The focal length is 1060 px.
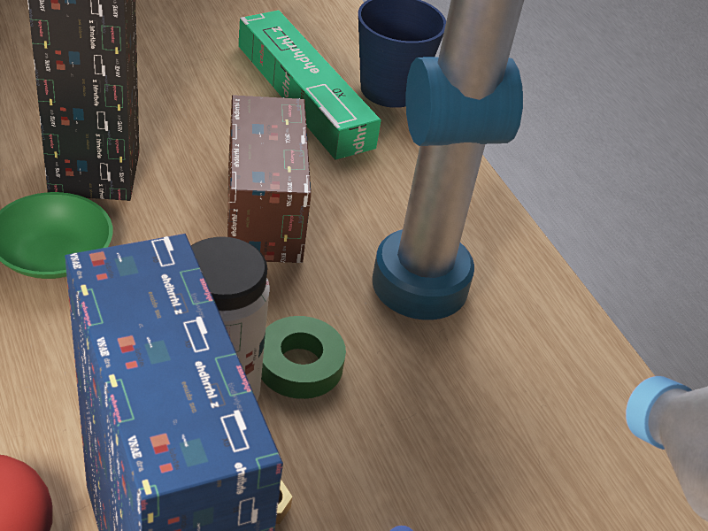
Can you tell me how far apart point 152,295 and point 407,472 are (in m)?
0.28

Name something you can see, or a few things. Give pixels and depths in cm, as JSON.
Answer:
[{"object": "box", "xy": [269, 176], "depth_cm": 84.2}]

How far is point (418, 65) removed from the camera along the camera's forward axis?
0.74m

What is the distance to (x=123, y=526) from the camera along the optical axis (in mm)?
542

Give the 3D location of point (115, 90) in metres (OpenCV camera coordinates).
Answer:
(-0.188, -0.138, 0.836)

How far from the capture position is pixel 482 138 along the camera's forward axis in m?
0.74

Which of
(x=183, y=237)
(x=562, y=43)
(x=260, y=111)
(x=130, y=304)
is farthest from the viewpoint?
(x=562, y=43)

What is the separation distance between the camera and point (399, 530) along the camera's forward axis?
70.9cm

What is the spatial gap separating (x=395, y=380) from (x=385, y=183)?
0.771ft

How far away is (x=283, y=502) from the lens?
0.70 metres

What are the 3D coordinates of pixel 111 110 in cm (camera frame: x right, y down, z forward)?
(-19.5, -12.4, 84.9)

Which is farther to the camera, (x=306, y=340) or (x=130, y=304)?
(x=306, y=340)

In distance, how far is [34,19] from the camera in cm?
79.0

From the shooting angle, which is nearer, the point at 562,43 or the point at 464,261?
the point at 464,261

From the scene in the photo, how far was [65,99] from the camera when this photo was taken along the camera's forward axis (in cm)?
84.0

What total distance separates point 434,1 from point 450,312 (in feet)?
6.18

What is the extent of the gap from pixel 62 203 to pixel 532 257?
1.321ft

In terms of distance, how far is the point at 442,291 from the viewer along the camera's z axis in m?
0.83
